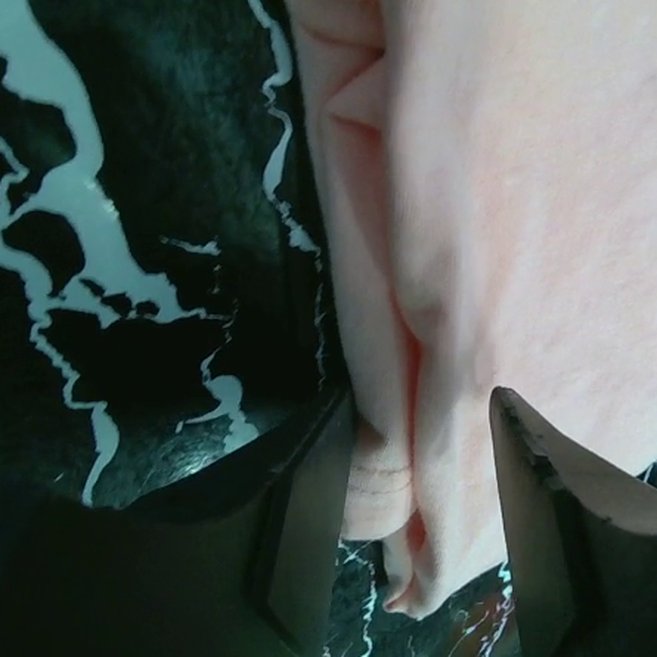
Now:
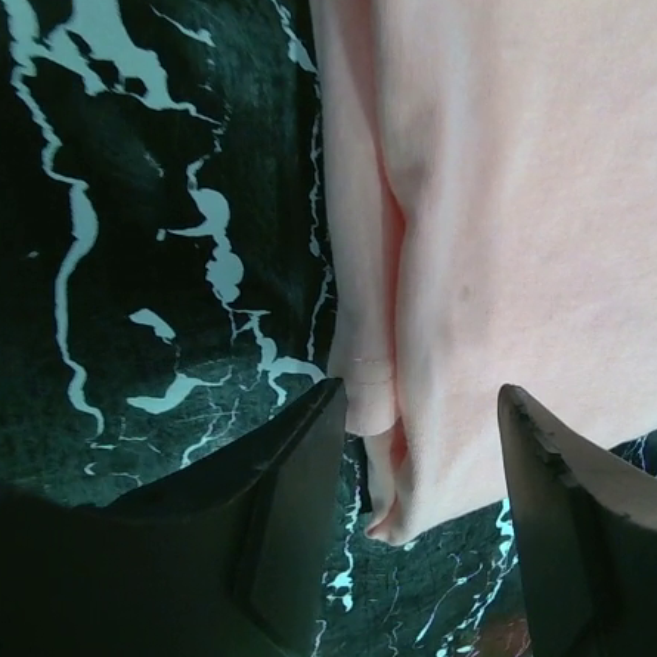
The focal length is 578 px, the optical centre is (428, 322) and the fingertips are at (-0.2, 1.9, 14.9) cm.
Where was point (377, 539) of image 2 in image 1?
[396, 612]
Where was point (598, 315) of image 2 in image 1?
[596, 381]
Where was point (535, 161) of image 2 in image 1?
[537, 263]
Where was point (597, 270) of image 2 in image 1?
[594, 344]
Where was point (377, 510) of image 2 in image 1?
[395, 584]
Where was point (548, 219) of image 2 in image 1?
[550, 310]
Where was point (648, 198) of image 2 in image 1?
[641, 274]
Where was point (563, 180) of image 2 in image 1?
[562, 274]
